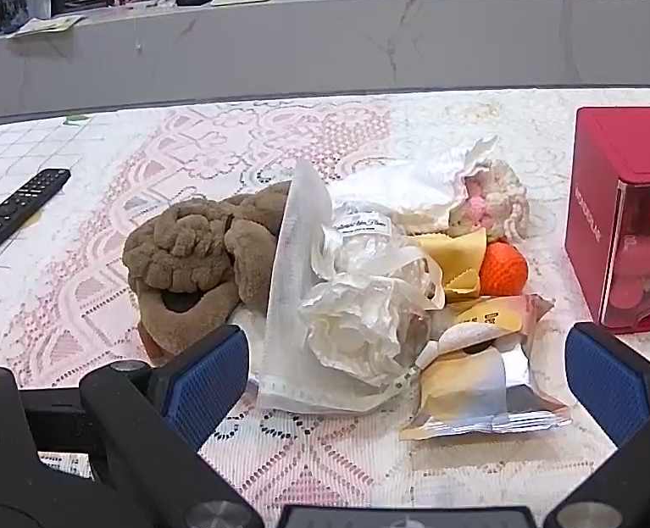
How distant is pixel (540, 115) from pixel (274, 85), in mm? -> 1352mm
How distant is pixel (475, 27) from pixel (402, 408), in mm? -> 1618mm
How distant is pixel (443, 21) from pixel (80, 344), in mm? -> 1589mm
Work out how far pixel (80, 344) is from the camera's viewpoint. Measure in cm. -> 42.3cm
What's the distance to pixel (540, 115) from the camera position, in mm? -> 668mm
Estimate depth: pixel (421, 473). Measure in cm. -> 31.1cm
